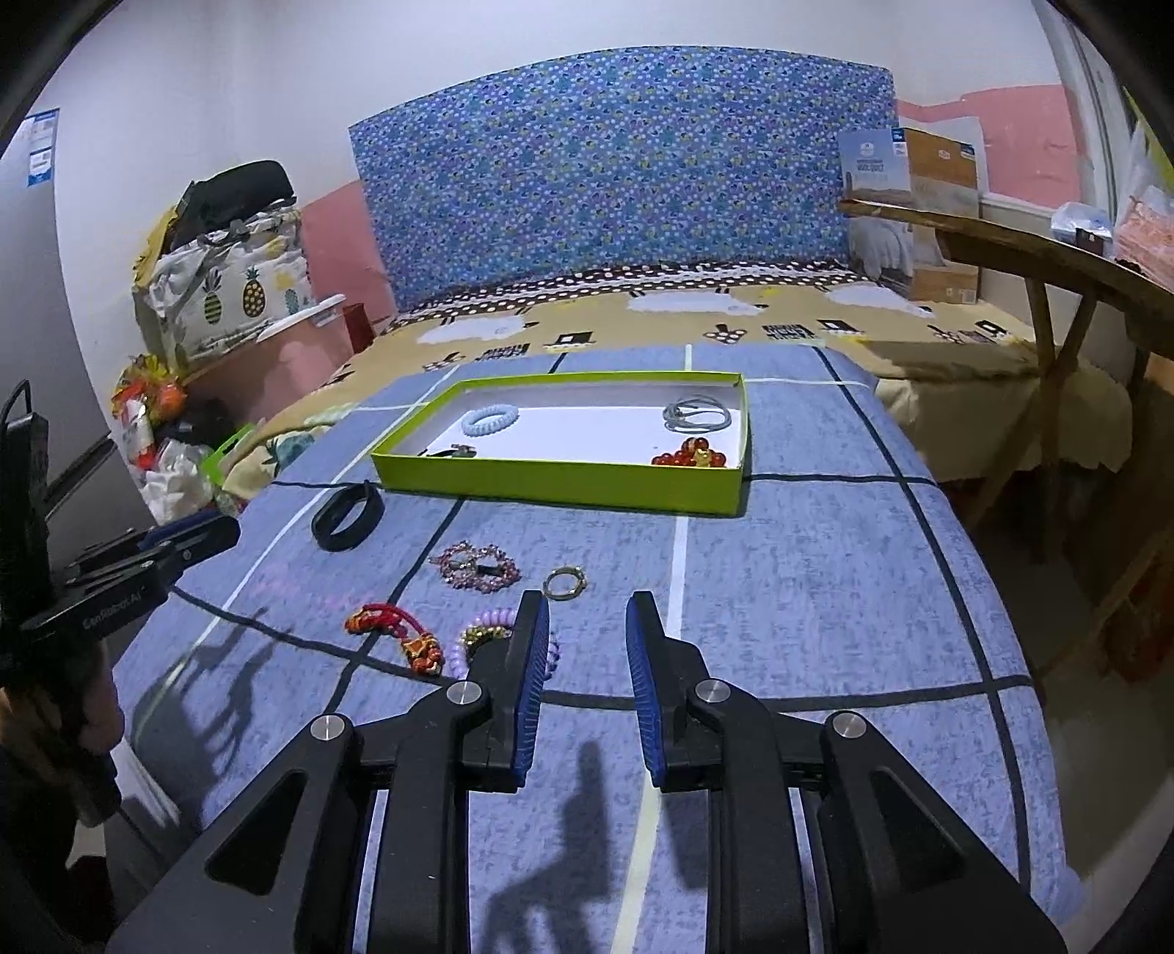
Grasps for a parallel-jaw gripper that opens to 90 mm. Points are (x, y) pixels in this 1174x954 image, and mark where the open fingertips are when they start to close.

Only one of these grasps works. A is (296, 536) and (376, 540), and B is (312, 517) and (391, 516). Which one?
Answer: B

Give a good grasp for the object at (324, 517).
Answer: [[309, 531], [388, 509]]

